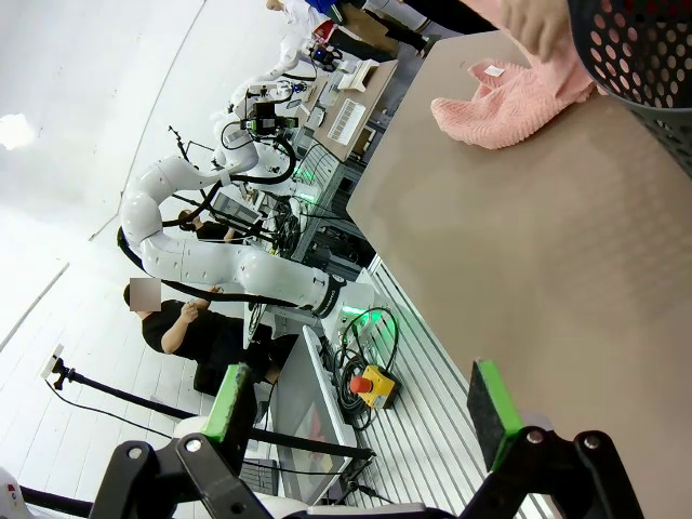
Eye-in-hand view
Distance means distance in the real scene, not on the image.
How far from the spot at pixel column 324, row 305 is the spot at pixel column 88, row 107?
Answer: Around 3.89 metres
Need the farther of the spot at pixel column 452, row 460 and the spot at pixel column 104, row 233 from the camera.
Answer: The spot at pixel column 104, row 233
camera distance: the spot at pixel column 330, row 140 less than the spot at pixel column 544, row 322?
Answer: No
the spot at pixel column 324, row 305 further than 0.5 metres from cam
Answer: Yes
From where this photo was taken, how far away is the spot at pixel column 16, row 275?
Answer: Around 2.61 metres
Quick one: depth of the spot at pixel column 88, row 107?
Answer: Around 3.25 metres
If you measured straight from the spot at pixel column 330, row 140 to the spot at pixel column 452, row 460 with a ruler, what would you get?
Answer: Around 2.03 metres
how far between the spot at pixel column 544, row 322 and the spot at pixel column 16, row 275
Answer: Around 3.88 metres
